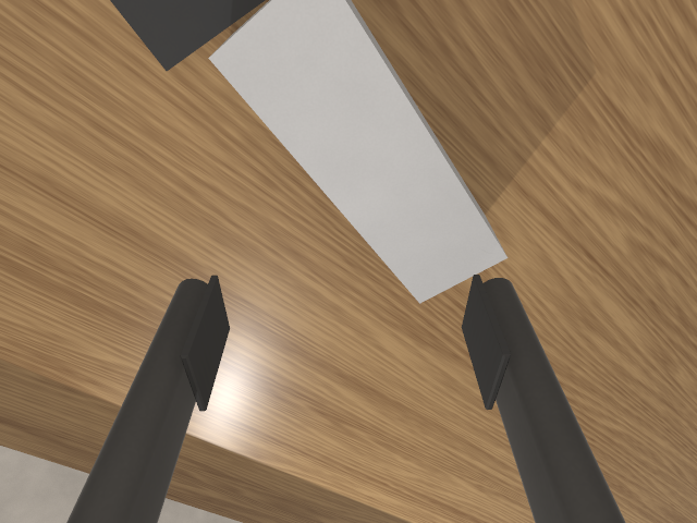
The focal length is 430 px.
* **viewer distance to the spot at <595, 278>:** 23.2 cm
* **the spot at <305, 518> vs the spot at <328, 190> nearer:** the spot at <328, 190>
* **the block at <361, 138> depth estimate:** 14.6 cm
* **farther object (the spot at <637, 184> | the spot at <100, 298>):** the spot at <100, 298>
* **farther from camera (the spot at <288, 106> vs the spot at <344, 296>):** the spot at <344, 296>
